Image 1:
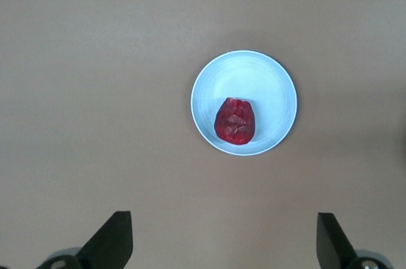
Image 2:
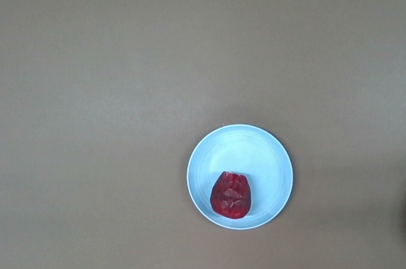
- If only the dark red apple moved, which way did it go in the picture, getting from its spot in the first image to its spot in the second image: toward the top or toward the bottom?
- toward the bottom
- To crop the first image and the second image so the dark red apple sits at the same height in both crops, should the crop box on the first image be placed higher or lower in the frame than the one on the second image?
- higher
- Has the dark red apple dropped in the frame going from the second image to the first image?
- no
